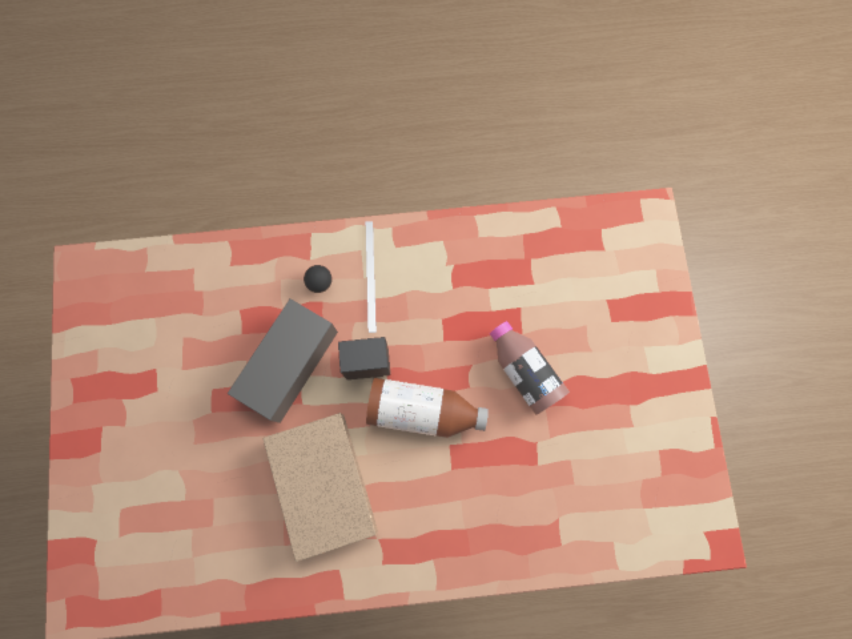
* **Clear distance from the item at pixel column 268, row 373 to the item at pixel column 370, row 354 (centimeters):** 2.3
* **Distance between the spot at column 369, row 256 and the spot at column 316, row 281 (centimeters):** 9.2
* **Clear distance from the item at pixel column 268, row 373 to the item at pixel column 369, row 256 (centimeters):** 4.3
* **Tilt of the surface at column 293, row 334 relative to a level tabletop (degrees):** 0
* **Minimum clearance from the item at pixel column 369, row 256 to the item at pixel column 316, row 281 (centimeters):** 5.0
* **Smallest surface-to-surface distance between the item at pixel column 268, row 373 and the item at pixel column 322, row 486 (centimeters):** 1.6
